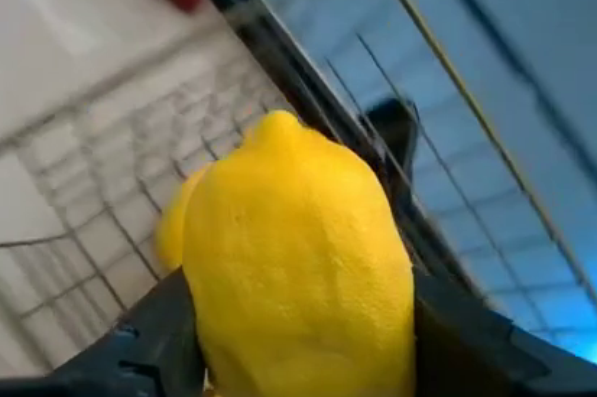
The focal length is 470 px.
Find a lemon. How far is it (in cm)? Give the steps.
Position in the image: (295, 290)
Edges: (195, 314), (411, 269)
Size in pixels = √((411 - 195)² + (314 - 269)²) = 221 px
Real size ≈ 4.0 cm
Depth = focal length × real size / size in pixels = 470 × 4.0 / 221 = 8.5 cm
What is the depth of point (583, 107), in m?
0.504
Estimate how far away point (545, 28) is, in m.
0.503
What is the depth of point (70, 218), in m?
0.280
